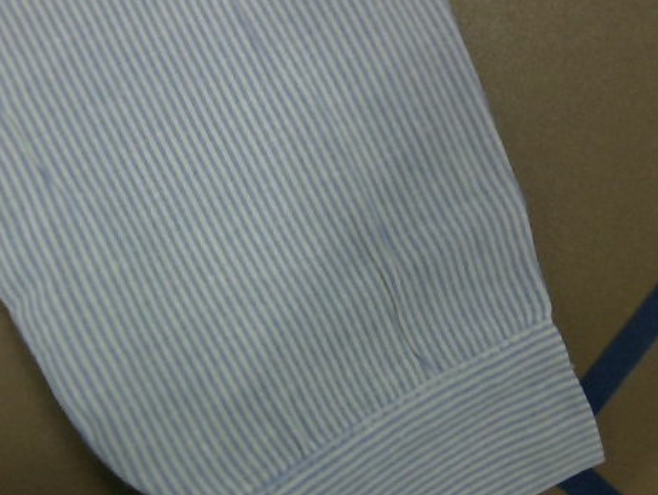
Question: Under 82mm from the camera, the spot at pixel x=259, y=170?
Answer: no

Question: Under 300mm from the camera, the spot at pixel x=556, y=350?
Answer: yes

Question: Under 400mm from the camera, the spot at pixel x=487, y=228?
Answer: yes

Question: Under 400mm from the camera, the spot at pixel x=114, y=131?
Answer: yes

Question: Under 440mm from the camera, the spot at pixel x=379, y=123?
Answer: yes

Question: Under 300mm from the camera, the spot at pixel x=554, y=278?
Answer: yes

